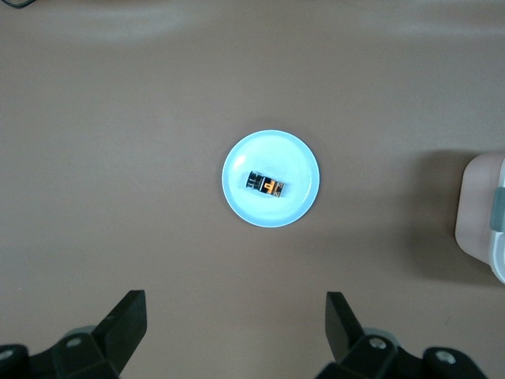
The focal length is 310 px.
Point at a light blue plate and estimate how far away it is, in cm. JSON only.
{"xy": [279, 155], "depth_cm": 59.2}
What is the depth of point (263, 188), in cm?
56.6
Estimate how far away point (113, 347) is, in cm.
11.8
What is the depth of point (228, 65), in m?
0.591
